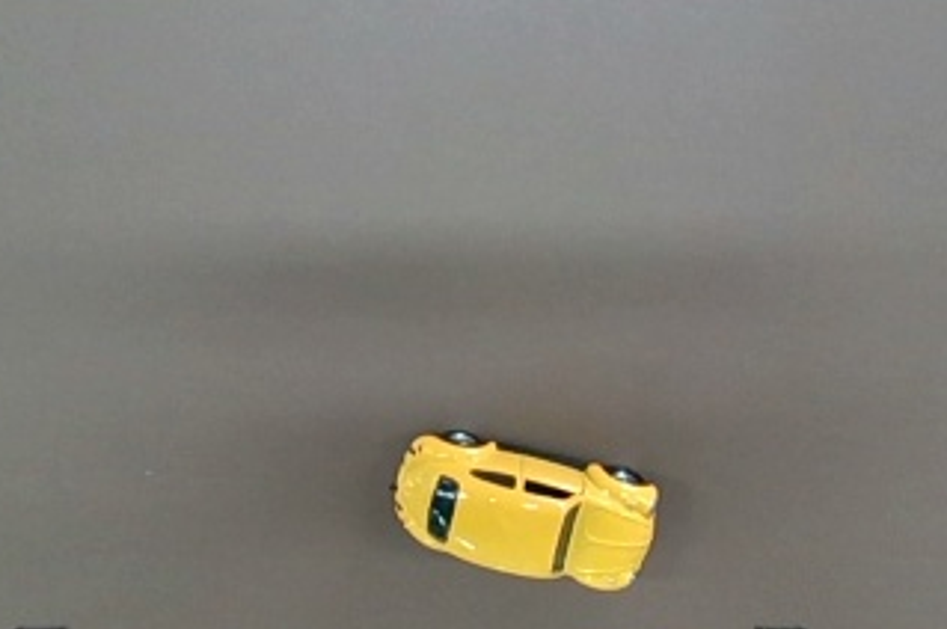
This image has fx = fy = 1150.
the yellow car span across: 1.8 in
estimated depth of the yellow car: 17.5 in
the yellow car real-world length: 4.1 in
